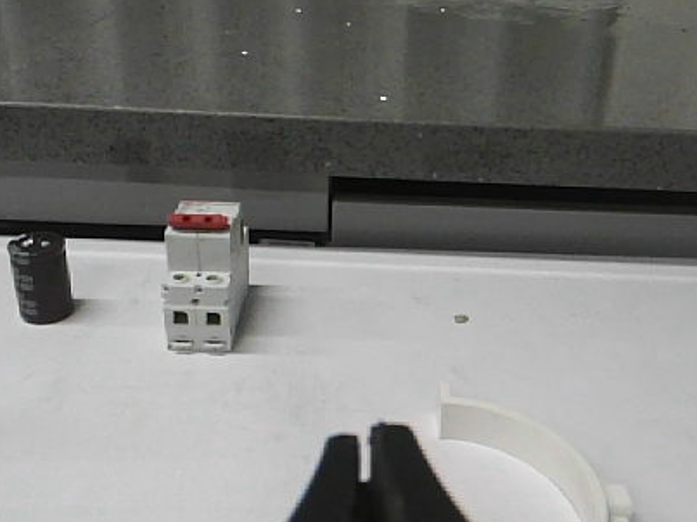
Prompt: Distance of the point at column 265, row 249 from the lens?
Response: 59.0 cm

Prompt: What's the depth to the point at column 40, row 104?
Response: 54.5 cm

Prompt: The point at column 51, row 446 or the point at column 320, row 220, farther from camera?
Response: the point at column 320, row 220

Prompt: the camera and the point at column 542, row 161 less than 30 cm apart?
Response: no

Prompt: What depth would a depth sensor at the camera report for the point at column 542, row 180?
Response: 55.0 cm

